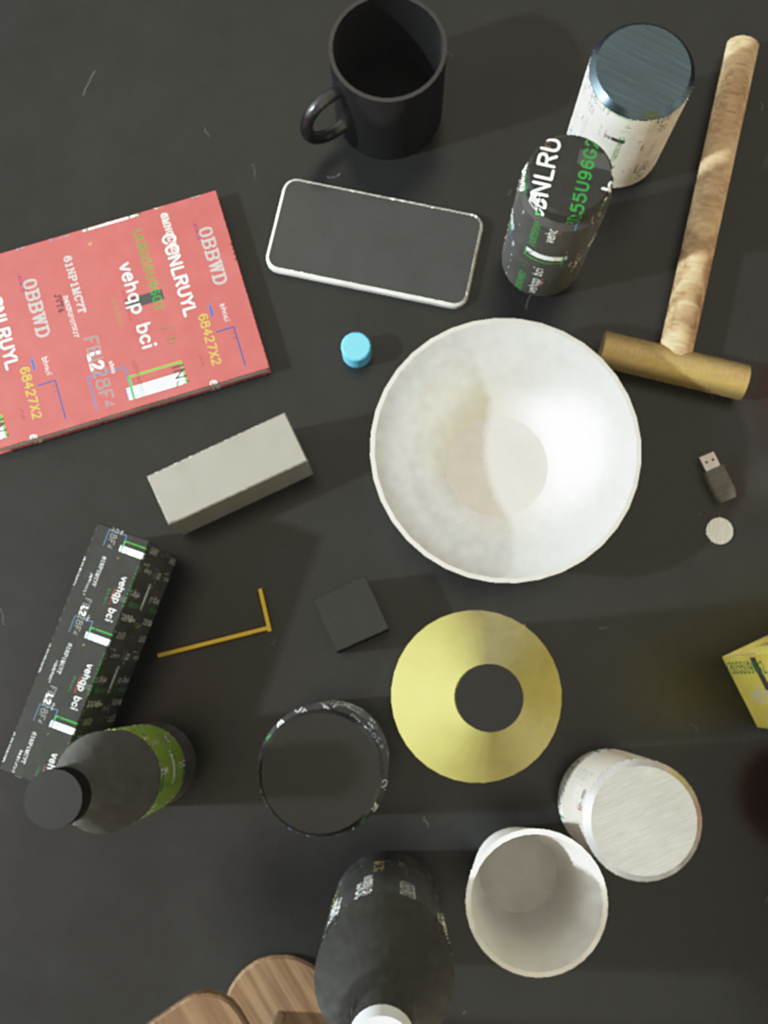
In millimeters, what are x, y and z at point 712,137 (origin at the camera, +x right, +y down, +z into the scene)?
(255, -291, 818)

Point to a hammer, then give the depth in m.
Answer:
[698, 253], 0.799 m

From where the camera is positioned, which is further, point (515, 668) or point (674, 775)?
point (674, 775)

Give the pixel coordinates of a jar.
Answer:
(556, 214)

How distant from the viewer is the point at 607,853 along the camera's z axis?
649 millimetres

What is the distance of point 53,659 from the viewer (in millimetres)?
691

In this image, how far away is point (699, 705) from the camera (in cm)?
77.1

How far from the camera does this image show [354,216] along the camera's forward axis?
0.825 m

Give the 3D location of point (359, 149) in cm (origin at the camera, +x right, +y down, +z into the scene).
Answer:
(-1.9, -28.8, 83.8)

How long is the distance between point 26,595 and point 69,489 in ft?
0.280

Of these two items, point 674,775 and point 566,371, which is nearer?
point 674,775

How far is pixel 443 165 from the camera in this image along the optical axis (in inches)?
33.07

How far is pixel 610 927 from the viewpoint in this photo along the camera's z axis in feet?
2.451

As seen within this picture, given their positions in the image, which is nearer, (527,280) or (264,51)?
(527,280)

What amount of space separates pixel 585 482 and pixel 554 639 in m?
0.118

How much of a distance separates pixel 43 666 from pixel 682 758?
0.453 meters

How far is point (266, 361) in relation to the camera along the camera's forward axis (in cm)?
80.2

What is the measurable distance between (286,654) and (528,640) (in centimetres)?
28.5

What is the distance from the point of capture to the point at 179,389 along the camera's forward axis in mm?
799
